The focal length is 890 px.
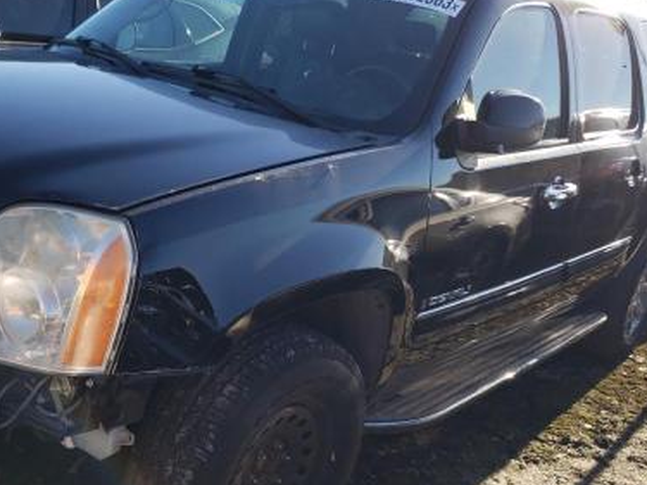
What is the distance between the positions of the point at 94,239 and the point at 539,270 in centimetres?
236

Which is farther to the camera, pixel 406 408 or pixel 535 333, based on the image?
pixel 535 333

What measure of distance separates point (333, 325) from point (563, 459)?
1.93 meters

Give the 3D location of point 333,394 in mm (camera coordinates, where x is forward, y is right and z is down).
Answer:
(2687, 30, 458)

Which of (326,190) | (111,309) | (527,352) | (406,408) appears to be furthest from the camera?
(527,352)

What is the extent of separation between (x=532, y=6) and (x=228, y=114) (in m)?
1.48

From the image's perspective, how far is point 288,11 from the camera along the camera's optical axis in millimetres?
3460

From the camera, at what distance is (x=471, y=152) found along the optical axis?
316cm

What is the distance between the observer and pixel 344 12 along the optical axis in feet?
11.1

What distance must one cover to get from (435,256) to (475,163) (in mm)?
379

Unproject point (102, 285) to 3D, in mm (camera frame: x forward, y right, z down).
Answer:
(2014, -507, 99)

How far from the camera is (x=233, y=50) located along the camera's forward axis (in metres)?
3.37

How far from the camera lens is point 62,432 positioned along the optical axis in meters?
2.05

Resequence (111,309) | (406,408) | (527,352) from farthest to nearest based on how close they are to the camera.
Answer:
1. (527,352)
2. (406,408)
3. (111,309)

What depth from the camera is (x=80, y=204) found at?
205 centimetres

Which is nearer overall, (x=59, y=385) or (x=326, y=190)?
(x=59, y=385)

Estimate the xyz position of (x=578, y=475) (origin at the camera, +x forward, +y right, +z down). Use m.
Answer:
(4.12, 1.15, 1.06)

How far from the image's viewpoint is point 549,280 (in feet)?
13.2

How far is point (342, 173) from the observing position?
2643 mm

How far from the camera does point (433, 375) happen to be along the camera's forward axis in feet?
11.3

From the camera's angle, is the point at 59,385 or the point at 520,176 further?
the point at 520,176

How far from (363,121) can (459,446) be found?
181 cm

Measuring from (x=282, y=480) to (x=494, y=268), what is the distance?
125 cm
